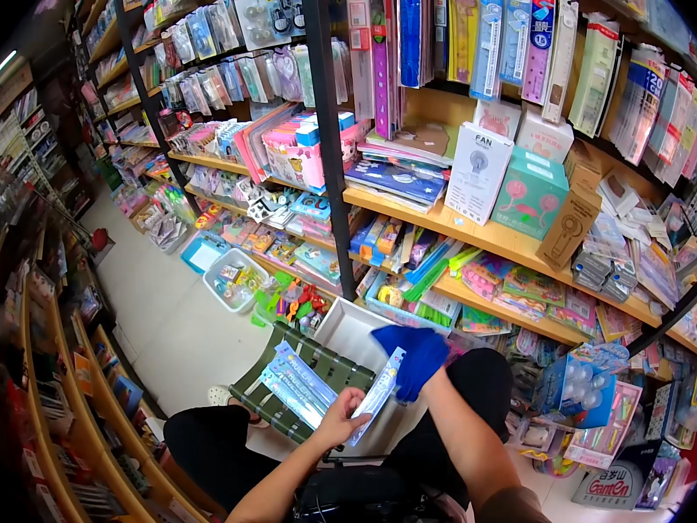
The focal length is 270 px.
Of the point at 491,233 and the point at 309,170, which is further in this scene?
the point at 309,170

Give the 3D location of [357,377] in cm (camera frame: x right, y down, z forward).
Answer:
(2.1, 26.8, 58.3)

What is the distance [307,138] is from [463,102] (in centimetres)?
40.1

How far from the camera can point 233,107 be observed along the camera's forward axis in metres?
0.984

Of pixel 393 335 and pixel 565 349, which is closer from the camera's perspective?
pixel 393 335

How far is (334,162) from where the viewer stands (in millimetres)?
530

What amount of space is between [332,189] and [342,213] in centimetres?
8.0

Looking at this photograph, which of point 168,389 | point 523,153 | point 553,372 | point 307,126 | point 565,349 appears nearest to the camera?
point 523,153

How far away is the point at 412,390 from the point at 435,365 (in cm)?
6.2

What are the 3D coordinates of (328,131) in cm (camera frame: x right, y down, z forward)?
(-3.9, -24.3, 46.1)

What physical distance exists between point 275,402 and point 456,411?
425 mm

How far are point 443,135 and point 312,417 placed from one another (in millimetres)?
734

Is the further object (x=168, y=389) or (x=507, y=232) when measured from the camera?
(x=168, y=389)

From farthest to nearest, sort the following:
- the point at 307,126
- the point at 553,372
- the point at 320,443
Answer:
1. the point at 553,372
2. the point at 307,126
3. the point at 320,443

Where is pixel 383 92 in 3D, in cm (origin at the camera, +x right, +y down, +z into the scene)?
(6.6, -32.3, 43.7)

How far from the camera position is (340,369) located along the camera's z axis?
60.7 cm

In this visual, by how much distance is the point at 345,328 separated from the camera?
1.022 metres

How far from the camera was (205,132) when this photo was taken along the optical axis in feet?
2.582

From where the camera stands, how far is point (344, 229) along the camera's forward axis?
0.690 m

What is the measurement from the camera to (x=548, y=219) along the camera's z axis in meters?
0.417

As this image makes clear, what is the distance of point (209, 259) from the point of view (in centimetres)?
124.4

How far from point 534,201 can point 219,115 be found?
49.77 inches

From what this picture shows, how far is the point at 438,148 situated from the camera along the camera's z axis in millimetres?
503
